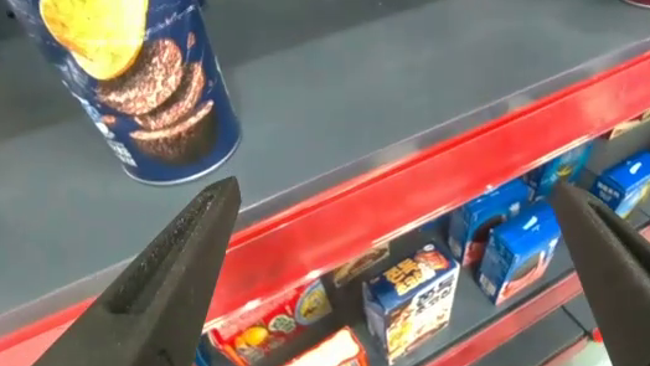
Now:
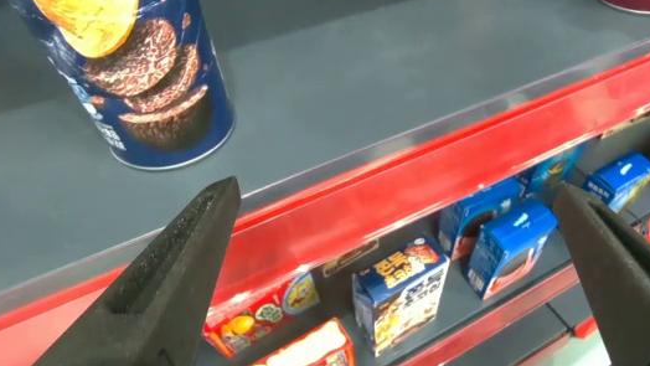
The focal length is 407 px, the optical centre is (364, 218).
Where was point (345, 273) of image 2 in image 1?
[356, 282]
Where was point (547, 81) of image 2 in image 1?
[547, 83]
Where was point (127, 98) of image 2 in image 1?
[136, 116]
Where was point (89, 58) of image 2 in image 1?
[101, 80]
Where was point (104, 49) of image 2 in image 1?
[115, 70]
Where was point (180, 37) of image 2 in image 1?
[185, 56]
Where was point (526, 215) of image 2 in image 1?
[535, 218]
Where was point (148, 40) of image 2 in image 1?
[155, 60]
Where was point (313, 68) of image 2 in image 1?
[315, 81]
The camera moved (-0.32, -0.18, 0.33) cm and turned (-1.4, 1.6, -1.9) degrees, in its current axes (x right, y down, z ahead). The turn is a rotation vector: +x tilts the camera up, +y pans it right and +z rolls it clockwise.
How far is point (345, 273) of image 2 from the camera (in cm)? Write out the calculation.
In image 1: (356, 282)
Lens distortion: small
Corrected for the turn = (356, 282) rotated by (1.4, -1.6, 1.9) degrees = (343, 271)
Shift in x = 343 − 345 = -2 px, too small to triangulate
Depth ≈ 60.2 cm
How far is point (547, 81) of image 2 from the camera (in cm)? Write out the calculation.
In image 1: (547, 83)
Lens distortion: small
Corrected for the turn = (547, 83) rotated by (1.4, -1.6, 1.9) degrees = (539, 80)
Shift in x = 539 − 547 = -8 px, too small to triangulate
Depth ≈ 25.8 cm
